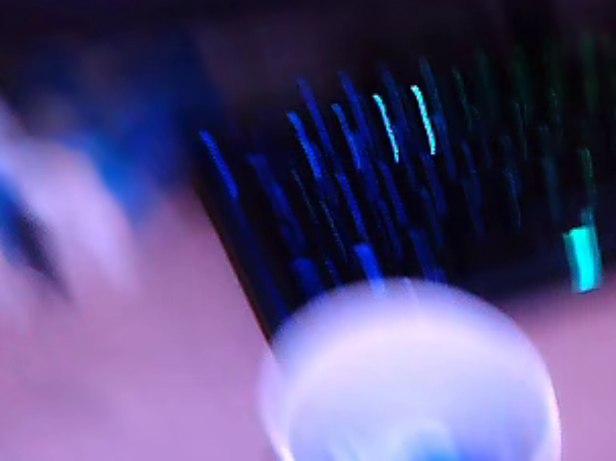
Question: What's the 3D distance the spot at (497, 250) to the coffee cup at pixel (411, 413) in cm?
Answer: 9.1cm

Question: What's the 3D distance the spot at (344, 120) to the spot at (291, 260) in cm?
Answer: 8.1cm

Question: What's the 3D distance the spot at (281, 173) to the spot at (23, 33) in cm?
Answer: 11.1cm

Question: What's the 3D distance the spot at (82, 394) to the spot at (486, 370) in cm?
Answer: 16.1cm

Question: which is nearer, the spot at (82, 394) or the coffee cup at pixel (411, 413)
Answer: The coffee cup at pixel (411, 413)

